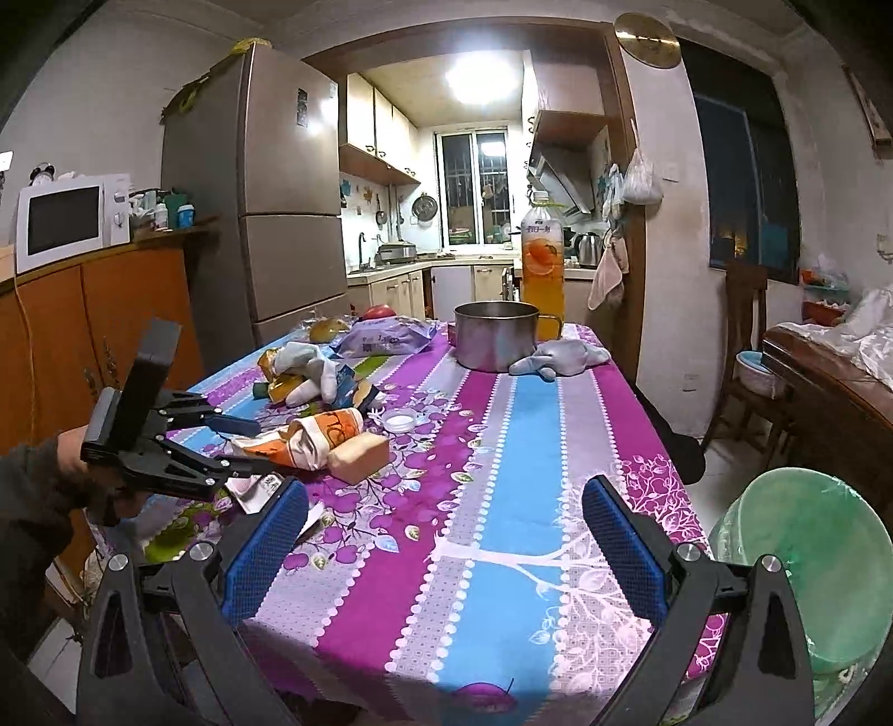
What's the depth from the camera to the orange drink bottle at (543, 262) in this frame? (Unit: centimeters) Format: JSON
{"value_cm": 60.4}
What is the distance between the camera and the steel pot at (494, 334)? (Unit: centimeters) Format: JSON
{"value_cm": 50.3}
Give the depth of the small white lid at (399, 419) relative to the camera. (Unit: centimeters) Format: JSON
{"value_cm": 40.0}
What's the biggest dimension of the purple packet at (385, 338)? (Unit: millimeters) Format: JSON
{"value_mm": 197}
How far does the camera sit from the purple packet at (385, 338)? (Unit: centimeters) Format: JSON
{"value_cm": 61.6}
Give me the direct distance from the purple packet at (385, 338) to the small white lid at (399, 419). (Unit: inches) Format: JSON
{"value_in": 10.0}
